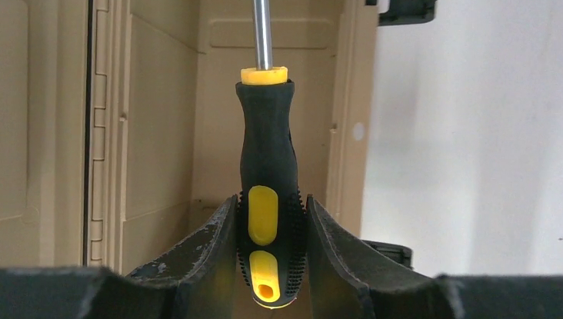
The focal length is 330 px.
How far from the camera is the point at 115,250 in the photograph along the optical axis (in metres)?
0.33

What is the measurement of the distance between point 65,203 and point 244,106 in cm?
26.2

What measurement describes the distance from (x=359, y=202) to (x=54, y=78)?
284 millimetres

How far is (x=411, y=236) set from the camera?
0.44m

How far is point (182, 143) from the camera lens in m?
0.44

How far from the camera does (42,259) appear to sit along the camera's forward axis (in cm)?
28.6

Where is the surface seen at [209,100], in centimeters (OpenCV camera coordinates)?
(-10.2, -8.4, 47.1)

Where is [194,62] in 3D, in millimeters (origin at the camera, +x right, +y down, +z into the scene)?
(-119, -132, 453)

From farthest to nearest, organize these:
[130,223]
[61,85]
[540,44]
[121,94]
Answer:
[540,44], [130,223], [121,94], [61,85]

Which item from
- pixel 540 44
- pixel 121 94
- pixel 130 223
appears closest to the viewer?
pixel 121 94

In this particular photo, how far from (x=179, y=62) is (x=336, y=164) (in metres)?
0.25

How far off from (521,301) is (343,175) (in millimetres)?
247

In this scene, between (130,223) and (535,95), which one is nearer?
(130,223)

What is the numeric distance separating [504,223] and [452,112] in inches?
6.14

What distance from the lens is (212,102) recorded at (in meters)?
0.47

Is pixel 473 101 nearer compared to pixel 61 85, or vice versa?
pixel 61 85

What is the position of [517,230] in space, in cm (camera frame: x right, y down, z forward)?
(29.9, 9.0, 41.9)

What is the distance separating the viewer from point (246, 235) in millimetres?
130

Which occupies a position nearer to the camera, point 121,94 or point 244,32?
point 121,94

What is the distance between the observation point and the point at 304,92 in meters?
0.45

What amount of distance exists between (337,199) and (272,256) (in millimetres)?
158

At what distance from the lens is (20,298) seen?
0.105ft

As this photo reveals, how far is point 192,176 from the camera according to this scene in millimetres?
476
